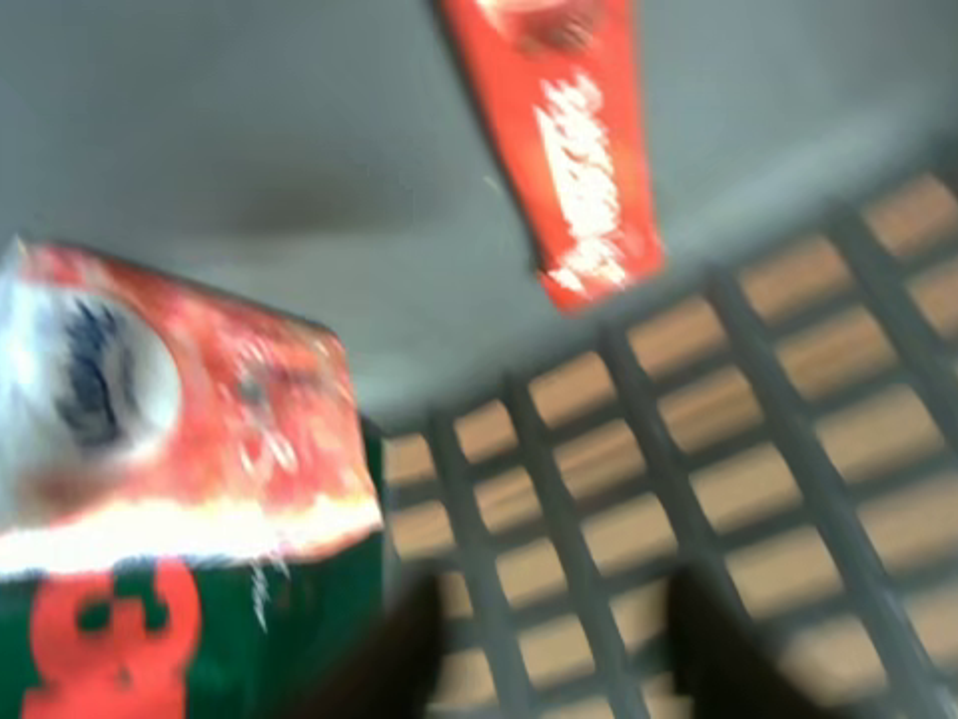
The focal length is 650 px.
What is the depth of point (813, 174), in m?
0.16
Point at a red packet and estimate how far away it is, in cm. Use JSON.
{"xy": [545, 48], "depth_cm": 10.4}
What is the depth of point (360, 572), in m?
0.18
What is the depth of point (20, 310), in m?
0.11
